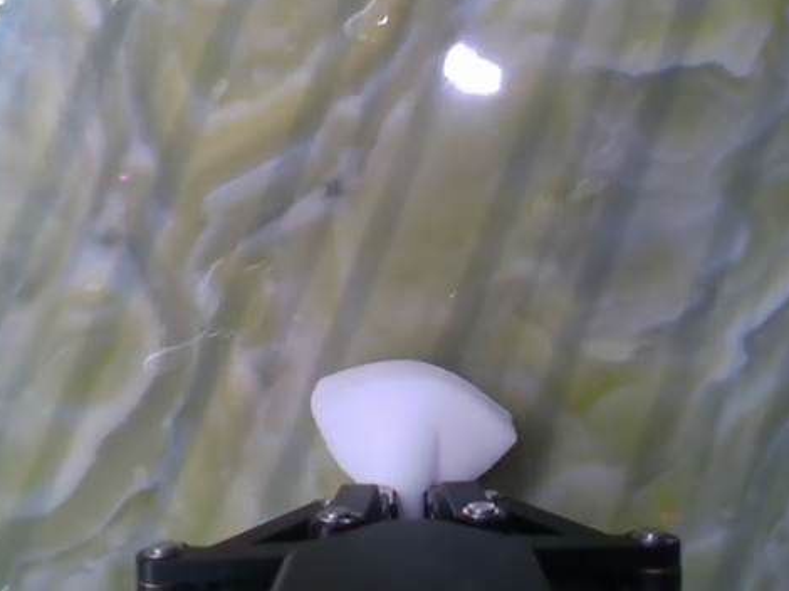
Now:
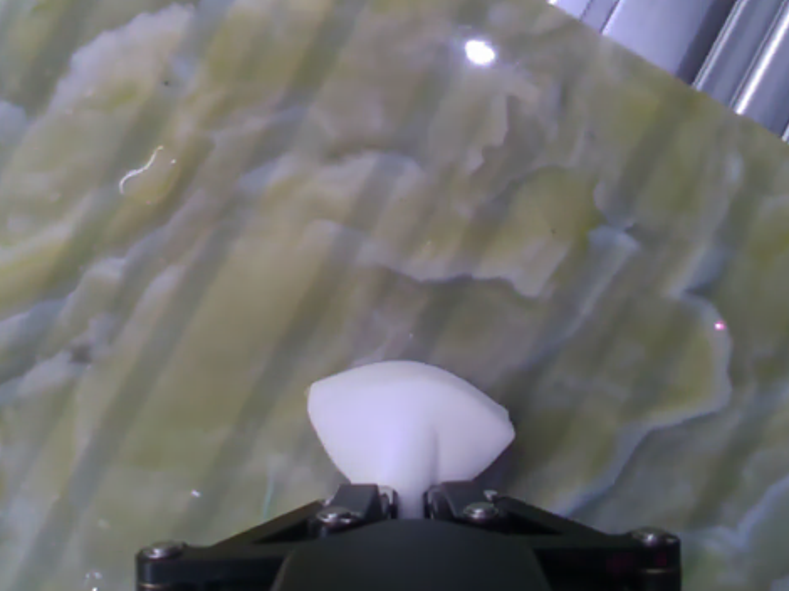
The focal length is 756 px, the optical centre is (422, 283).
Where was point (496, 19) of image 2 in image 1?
out of view
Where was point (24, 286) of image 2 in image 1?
[274, 132]
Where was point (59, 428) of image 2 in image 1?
[324, 259]
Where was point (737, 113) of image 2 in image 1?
out of view
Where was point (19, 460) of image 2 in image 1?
[291, 293]
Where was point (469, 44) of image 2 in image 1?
out of view
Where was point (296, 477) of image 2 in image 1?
[549, 277]
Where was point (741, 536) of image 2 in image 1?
out of view
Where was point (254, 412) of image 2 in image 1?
[500, 221]
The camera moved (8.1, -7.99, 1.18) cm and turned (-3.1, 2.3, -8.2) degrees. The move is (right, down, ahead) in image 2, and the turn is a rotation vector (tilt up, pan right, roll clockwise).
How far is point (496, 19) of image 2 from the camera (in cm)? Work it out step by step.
Match in image 1: out of view, so can't triangulate
Depth ≈ 27.3 cm
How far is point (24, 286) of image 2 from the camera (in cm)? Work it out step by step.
Match in image 1: (274, 132)
Lens distortion: small
With the camera's turn undone = (274, 132) rotated by (3.1, -2.3, 8.2) degrees = (267, 65)
Shift in x = 267 − 24 = 243 px
Pixels from centre = 267 − 422 = -155 px
Depth = (focal length × move right − pixels from centre × move ahead) / shift = (756 × 8.1 − (-155) × 1.18) / 243 = (6123.6 − (-182.9)) / 243 = 6306.5 / 243 = 26.0 cm
